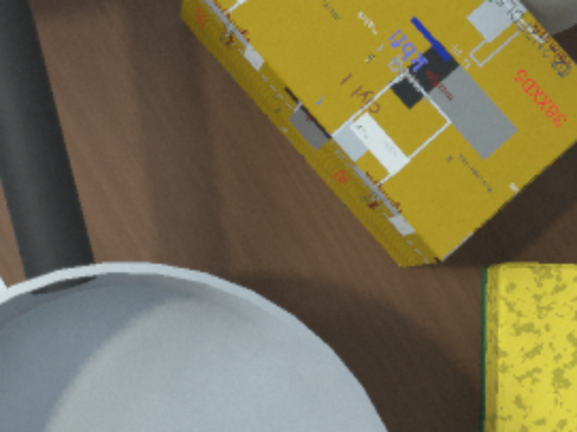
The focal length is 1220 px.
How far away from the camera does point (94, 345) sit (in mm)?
447

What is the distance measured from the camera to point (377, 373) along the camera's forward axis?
464mm

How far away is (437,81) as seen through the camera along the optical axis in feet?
1.34

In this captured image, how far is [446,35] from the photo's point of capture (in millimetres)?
410

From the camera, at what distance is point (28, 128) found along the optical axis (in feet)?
1.16

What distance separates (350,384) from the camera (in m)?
0.37

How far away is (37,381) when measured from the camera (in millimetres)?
443
